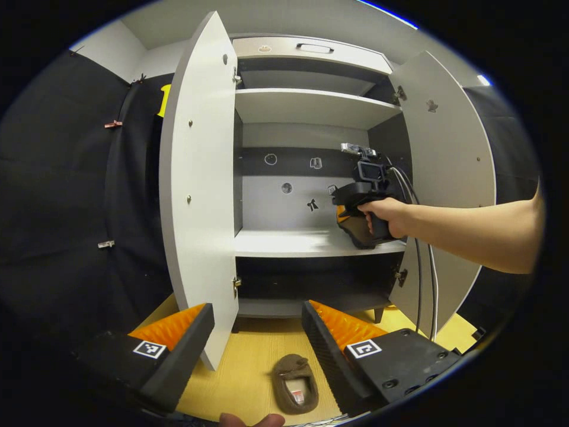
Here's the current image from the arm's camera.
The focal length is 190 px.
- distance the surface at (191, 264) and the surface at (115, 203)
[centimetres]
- 86.0 cm.
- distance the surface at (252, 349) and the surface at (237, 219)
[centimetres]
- 44.2 cm.
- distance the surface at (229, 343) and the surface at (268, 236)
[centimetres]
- 38.9 cm.
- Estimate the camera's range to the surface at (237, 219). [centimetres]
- 54.1 cm.
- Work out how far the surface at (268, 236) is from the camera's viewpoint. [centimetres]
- 54.2 cm.
